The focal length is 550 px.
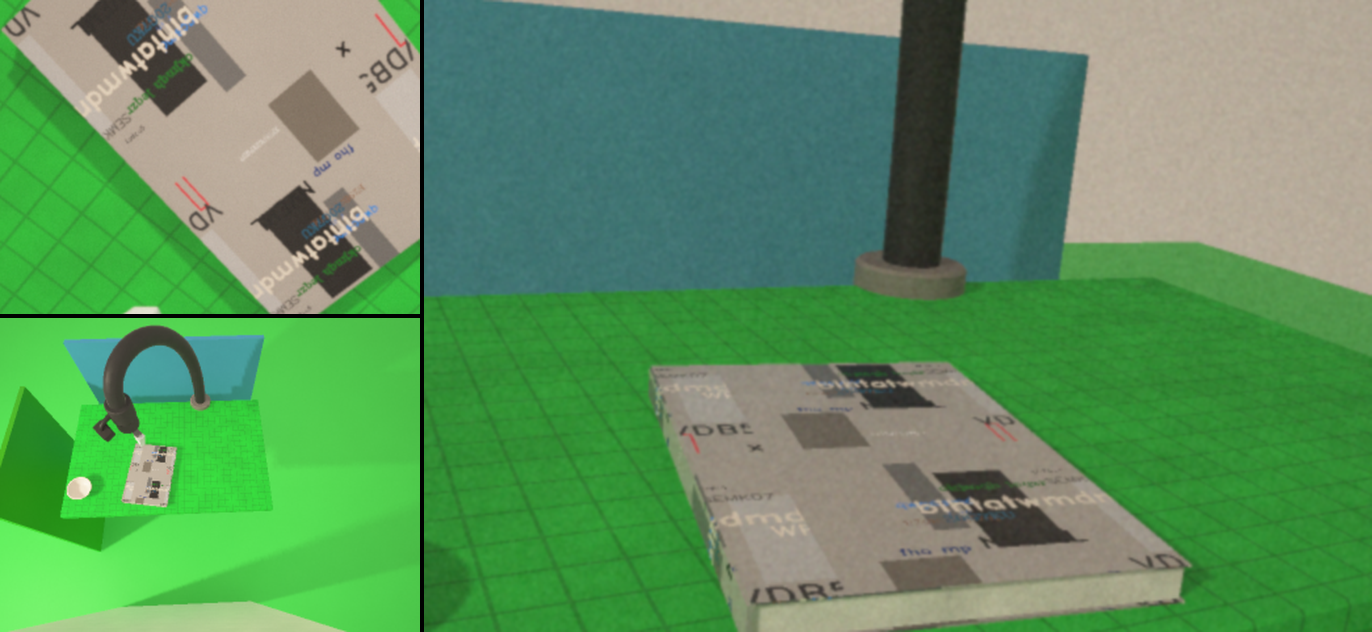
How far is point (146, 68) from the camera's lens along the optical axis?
1.052 ft

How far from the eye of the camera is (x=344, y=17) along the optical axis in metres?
0.293

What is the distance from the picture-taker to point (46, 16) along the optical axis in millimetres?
323

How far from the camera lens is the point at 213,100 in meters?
0.318

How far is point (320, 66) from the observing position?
302 mm

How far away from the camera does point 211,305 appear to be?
1.215 feet

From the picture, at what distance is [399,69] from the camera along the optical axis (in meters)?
0.295

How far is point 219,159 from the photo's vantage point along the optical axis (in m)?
0.327
